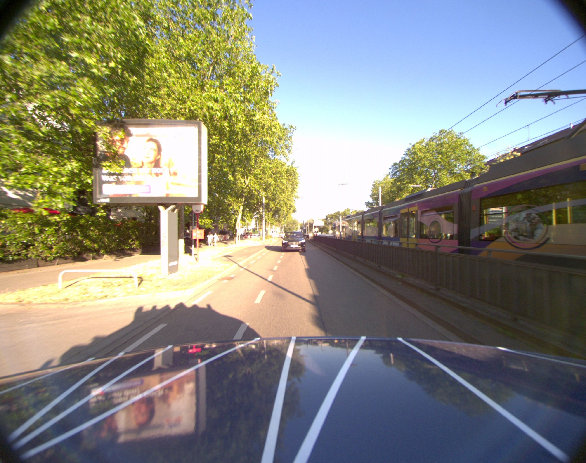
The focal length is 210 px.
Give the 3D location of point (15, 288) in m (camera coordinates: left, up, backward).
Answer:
(8.31, -1.64, -6.13)

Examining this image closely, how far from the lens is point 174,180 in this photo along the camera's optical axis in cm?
701

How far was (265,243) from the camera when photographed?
27.6 m

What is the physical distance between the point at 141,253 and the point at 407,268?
57.8ft

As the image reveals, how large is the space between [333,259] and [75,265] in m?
13.6

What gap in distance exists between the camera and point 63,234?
9451 mm

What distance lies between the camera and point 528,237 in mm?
4781

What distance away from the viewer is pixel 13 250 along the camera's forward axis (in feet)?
25.7

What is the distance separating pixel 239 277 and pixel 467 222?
790cm

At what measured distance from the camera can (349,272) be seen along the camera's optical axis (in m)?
8.11

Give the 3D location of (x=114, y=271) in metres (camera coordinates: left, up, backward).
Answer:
(7.83, -1.63, -8.96)

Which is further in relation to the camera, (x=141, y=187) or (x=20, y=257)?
(x=20, y=257)

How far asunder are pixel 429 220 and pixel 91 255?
56.1ft

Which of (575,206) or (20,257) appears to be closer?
(575,206)

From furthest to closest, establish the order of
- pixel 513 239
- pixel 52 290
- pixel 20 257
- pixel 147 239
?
pixel 147 239 → pixel 20 257 → pixel 52 290 → pixel 513 239

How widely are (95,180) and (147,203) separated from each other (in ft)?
6.68

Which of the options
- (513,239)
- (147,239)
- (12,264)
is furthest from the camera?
(147,239)

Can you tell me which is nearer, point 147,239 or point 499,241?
point 499,241

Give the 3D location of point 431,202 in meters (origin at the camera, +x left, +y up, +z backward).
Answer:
(-5.48, 1.23, -8.20)

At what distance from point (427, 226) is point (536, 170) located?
378 cm

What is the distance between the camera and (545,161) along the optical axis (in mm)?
4703

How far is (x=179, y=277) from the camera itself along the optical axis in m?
7.25

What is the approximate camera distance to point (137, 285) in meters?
5.90
